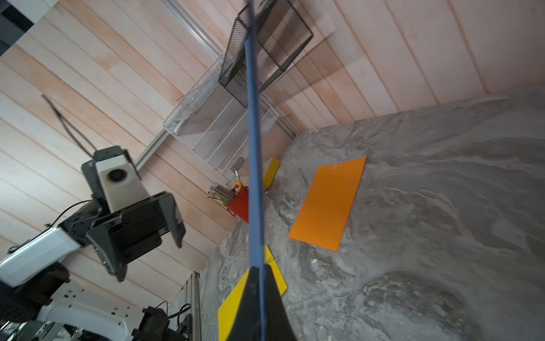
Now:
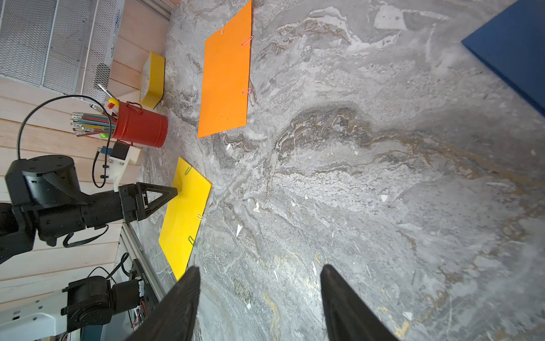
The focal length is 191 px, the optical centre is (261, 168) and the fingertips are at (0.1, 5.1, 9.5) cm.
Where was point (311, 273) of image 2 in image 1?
out of view
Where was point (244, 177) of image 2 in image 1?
[322, 300]
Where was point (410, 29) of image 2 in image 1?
[535, 254]
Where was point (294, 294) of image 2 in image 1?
out of view
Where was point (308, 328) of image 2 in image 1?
out of view
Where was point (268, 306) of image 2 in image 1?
out of view
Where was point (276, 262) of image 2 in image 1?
out of view
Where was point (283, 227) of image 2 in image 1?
out of view
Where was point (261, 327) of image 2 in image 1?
out of view
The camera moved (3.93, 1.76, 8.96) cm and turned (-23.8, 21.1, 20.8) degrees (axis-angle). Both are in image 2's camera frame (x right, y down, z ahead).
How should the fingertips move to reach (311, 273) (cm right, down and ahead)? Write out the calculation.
In image 1: out of view, so can't triangulate
Depth ≈ 21.1 cm
Right of the camera ≈ 5.5 cm
Down from the camera ≈ 10.9 cm
Offset = (right, down, depth) − fingertips = (5.5, 10.9, 21.1) − (0.1, 5.1, 9.5) = (5.4, 5.8, 11.6) cm
Between the fingers? no
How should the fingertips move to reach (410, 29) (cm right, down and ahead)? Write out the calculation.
In image 1: (535, 254)
Lens distortion: small, but non-square pixels can throw off triangulation
Depth ≈ 17.3 cm
Right of the camera ≈ 13.6 cm
Down from the camera ≈ -11.8 cm
Offset = (right, down, depth) − fingertips = (13.6, -11.8, 17.3) − (0.1, 5.1, 9.5) = (13.5, -16.9, 7.8) cm
Between the fingers? no
